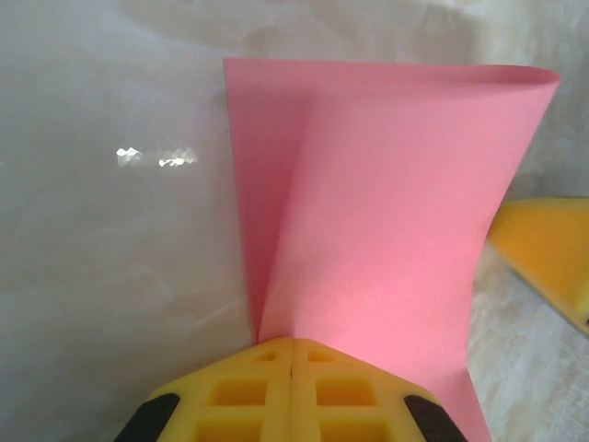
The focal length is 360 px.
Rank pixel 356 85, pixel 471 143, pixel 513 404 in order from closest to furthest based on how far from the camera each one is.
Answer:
1. pixel 356 85
2. pixel 471 143
3. pixel 513 404

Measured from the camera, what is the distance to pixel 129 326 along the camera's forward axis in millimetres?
69

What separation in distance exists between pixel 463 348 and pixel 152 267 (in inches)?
5.21

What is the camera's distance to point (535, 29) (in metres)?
0.13

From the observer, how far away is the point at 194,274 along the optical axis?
2.92 inches

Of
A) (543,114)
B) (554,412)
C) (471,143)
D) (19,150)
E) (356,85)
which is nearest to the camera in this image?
(19,150)

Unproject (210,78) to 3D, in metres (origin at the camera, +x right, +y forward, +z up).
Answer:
(-0.015, 0.067, 0.027)

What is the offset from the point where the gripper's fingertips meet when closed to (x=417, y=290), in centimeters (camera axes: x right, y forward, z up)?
(4.1, 2.3, 1.3)

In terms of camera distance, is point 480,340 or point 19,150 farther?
point 480,340

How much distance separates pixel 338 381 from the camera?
71 millimetres

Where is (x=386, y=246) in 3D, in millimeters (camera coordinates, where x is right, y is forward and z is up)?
(27, 102, -6)

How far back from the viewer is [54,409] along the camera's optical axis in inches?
2.53

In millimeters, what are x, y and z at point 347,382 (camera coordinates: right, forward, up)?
(12, 71, -31)

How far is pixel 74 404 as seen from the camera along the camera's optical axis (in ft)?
0.22

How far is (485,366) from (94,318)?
0.561ft

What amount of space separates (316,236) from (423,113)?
44 mm

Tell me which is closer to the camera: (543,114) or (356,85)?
(356,85)

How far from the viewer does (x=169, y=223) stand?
0.07m

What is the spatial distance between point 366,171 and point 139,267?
5.7cm

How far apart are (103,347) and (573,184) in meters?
0.22

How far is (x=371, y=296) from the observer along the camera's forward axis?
0.10m

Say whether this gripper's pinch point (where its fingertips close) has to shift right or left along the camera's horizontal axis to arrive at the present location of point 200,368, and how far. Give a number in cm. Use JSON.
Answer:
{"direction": "left", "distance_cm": 2.0}

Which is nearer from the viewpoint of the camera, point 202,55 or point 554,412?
point 202,55

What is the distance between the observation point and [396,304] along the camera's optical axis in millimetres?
112

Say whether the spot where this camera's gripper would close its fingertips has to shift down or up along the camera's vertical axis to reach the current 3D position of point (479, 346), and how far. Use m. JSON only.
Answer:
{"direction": "down", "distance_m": 0.020}

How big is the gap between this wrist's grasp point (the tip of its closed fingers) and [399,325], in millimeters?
41
